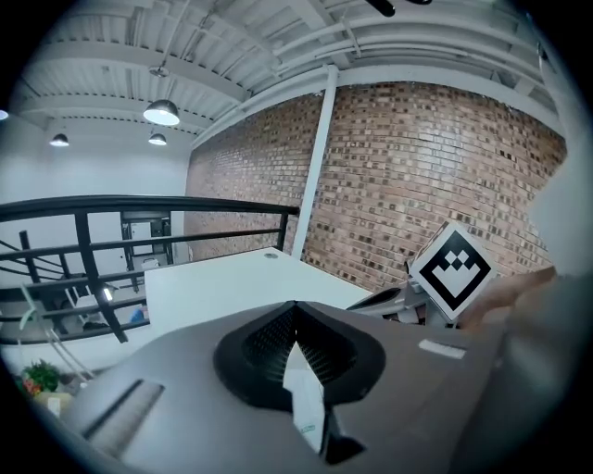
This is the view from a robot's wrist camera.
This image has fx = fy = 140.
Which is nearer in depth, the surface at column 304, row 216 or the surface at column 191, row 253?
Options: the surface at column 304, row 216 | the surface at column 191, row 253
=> the surface at column 304, row 216
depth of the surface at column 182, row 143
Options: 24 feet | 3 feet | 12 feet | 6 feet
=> 12 feet
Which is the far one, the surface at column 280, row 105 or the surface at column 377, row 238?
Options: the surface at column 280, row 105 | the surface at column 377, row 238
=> the surface at column 280, row 105
